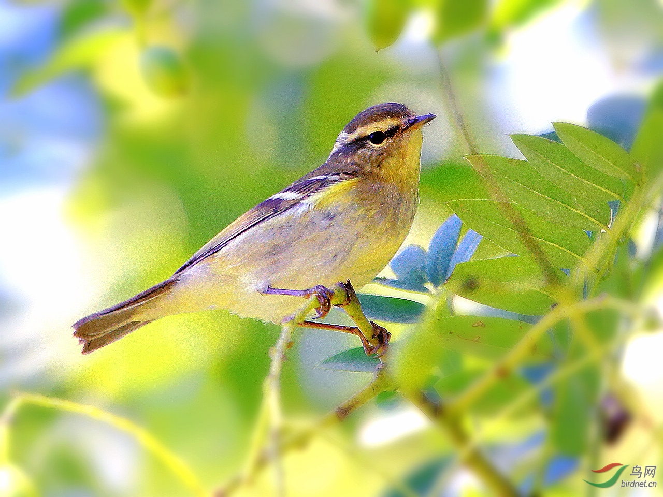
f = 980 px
the bird at (x=295, y=234)/the surface at (x=224, y=67) farther from lens = The surface at (x=224, y=67)
the bird at (x=295, y=234) / the surface at (x=28, y=161) distance = 83 mm
the surface at (x=28, y=161) depth from viewpoint = 261 mm
depth to the surface at (x=160, y=367) = 242 mm
distance camera to the surface at (x=206, y=213) = 255 mm
real distance the surface at (x=224, y=67) to the surface at (x=206, y=213) = 44 mm
